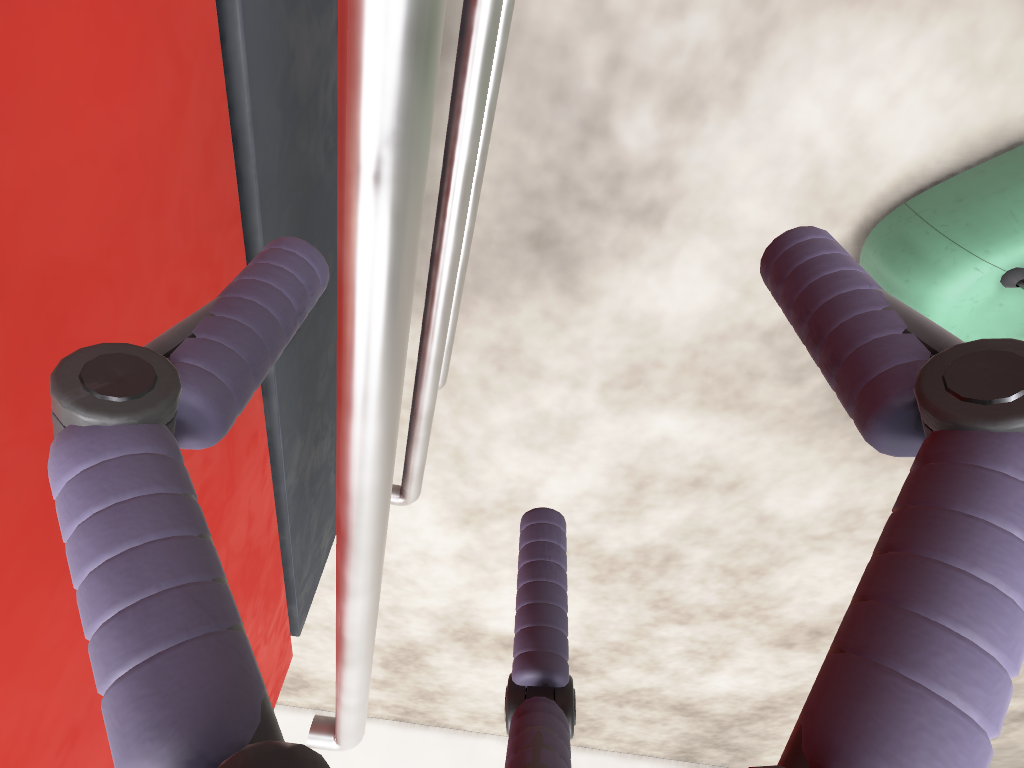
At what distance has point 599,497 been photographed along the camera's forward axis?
135.1 centimetres

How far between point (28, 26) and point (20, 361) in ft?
0.29

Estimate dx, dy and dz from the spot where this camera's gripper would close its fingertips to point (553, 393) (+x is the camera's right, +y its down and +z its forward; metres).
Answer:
(0.080, 0.023, 1.008)

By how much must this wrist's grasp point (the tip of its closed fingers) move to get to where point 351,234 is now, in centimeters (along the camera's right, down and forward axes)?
(-4.7, -3.4, 0.8)

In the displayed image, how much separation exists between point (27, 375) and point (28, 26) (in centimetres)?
9.3

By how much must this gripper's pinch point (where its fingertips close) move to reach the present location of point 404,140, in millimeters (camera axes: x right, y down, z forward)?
(-31, -51, -7)

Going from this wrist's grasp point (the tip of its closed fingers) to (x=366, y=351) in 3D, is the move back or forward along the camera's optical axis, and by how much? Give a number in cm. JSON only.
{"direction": "forward", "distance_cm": 3.1}

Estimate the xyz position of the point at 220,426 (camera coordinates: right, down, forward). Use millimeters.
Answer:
(-42, 6, 79)

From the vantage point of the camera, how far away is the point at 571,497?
4.455ft

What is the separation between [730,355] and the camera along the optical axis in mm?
1048

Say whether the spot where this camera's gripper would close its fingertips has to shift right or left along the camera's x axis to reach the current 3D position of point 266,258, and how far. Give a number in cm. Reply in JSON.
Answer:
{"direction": "left", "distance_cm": 5.3}

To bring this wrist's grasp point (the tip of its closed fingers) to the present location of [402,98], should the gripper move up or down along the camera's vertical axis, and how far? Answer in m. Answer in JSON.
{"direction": "up", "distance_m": 0.058}

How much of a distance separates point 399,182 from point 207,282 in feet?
0.56

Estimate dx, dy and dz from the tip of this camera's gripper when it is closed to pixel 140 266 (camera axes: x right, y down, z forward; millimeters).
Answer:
(-145, -40, 72)

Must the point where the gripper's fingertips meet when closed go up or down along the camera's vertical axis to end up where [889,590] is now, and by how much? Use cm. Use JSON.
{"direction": "down", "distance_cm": 2.4}

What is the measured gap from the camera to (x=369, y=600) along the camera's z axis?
264mm

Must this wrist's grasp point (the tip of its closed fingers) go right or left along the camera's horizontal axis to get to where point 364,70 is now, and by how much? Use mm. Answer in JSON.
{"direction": "left", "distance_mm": 37}

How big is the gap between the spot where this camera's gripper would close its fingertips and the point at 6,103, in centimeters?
14.9

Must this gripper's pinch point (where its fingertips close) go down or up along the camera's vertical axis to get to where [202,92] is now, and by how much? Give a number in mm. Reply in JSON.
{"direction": "up", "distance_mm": 114}

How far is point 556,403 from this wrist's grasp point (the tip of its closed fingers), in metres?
1.03
